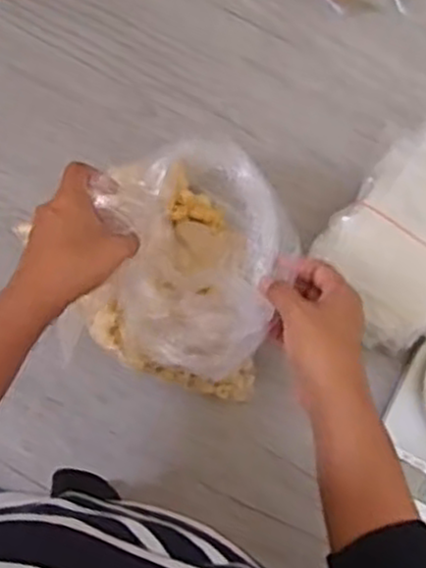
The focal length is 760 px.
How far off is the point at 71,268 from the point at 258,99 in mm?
328

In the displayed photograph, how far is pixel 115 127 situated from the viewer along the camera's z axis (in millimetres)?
726

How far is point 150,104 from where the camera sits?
2.383 ft

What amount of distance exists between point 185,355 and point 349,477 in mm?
155

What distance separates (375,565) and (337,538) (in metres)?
0.03

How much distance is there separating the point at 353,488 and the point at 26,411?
319 millimetres

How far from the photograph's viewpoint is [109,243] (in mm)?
542

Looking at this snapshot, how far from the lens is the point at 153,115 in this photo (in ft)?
2.38

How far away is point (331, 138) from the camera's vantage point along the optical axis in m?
0.74

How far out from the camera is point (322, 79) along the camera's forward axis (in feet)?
2.42

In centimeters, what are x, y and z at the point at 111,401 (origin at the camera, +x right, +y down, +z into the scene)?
(-9.0, 10.3, 67.1)

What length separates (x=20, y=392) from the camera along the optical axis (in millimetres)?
686

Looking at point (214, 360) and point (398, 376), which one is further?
point (398, 376)

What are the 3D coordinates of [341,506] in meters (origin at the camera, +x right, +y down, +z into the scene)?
(0.082, 0.143, 0.503)

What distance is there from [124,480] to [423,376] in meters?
0.27

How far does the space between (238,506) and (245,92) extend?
1.294 feet

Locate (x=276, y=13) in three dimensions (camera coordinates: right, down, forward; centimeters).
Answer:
(6.4, -27.5, 77.0)

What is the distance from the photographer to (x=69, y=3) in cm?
74.4

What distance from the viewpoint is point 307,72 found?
0.76 m

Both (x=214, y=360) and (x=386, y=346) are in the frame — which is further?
(x=386, y=346)
